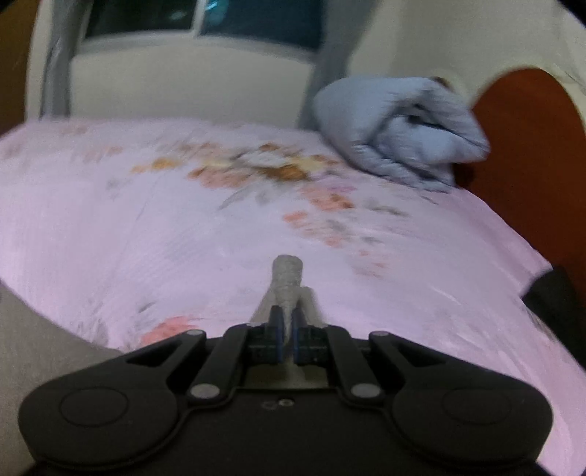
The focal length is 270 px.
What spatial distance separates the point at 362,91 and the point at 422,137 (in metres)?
0.222

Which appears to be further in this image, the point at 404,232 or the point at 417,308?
the point at 404,232

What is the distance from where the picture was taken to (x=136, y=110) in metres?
1.252

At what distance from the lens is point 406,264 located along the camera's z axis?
380 millimetres

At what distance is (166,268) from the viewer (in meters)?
0.265

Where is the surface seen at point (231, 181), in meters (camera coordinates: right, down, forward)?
(-0.106, -0.129, 0.481)

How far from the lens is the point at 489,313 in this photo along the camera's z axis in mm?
320

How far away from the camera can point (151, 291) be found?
0.235 meters

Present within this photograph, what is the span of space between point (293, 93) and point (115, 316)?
1.604 metres

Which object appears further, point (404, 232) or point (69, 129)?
point (69, 129)

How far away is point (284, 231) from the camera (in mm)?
377

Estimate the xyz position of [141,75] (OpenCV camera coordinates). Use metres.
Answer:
(-0.851, -1.011, 1.151)

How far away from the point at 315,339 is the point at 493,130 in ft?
3.333

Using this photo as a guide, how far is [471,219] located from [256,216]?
2.090 ft

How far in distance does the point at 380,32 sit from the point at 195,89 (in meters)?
1.217

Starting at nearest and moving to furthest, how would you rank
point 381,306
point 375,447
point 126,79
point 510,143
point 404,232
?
point 375,447, point 381,306, point 404,232, point 510,143, point 126,79

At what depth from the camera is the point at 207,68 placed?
1.241 m

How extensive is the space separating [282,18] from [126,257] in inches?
66.46

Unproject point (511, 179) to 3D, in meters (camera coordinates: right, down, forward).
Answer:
(0.707, -0.229, 0.634)

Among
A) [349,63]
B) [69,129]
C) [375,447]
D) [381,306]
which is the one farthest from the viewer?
[349,63]

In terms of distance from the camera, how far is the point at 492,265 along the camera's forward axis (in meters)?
0.456

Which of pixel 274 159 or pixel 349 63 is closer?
pixel 274 159

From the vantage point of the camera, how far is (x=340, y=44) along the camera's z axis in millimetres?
1218
